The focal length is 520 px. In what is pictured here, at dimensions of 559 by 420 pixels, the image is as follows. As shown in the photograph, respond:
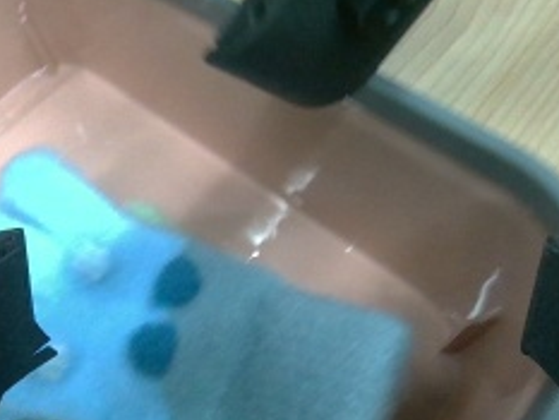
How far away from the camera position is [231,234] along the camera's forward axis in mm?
216

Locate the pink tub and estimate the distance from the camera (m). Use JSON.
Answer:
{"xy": [346, 200], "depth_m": 0.192}

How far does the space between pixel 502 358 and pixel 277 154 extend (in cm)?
10.4

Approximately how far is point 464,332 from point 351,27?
0.12 meters

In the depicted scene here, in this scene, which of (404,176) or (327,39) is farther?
(404,176)

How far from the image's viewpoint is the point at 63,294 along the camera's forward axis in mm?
133

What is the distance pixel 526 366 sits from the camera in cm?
12.3

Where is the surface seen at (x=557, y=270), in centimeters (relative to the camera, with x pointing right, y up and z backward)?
(4.4, -1.0, -8.7)

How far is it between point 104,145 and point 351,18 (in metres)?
0.19

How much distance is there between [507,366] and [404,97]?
7.5cm

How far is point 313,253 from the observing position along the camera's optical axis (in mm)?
210

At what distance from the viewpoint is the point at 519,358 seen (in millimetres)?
130

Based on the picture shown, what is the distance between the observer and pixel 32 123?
250 millimetres

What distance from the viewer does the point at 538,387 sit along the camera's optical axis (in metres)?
0.11

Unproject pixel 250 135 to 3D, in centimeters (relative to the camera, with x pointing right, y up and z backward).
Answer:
(-1.2, 2.9, -20.6)

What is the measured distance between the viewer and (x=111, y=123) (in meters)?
0.25

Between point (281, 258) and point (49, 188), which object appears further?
point (281, 258)
